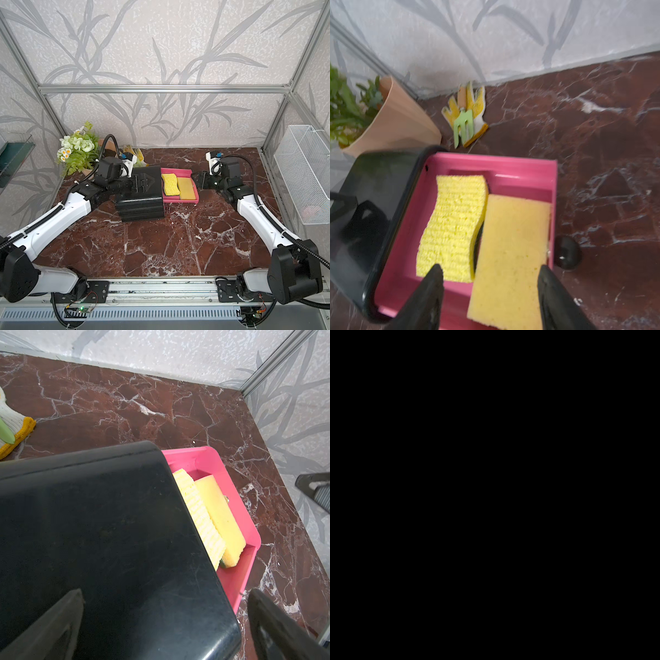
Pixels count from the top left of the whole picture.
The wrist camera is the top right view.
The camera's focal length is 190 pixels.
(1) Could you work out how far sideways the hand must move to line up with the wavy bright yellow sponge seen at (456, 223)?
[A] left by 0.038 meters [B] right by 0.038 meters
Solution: [A] left by 0.038 meters
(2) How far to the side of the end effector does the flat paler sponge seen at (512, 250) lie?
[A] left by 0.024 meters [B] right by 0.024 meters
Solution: [B] right by 0.024 meters
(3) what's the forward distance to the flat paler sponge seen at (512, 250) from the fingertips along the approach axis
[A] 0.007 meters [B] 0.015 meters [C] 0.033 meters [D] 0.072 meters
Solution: [D] 0.072 meters
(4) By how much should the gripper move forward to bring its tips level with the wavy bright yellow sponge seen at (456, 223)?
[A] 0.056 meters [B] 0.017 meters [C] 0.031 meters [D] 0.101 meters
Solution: [D] 0.101 meters
